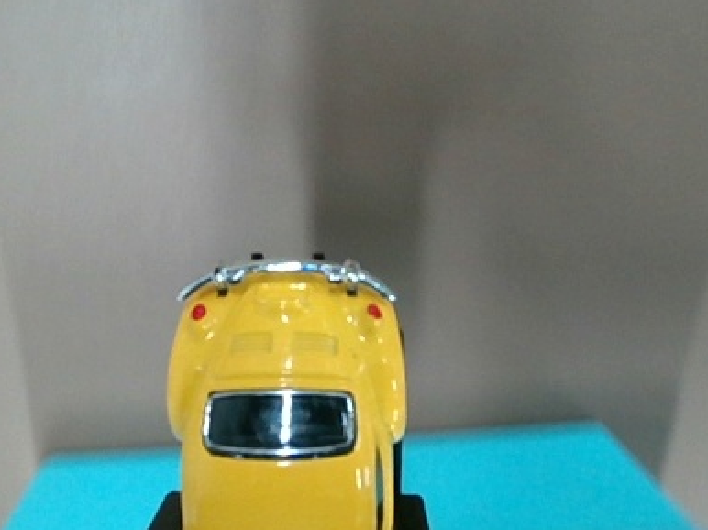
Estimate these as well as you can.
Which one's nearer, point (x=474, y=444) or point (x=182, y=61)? Point (x=182, y=61).
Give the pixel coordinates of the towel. No towel visible.
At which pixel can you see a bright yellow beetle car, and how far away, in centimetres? (x=285, y=505), 11.6 cm
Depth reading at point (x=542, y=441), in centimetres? Around 36.2 cm.
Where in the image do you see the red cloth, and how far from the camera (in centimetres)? Not in frame.
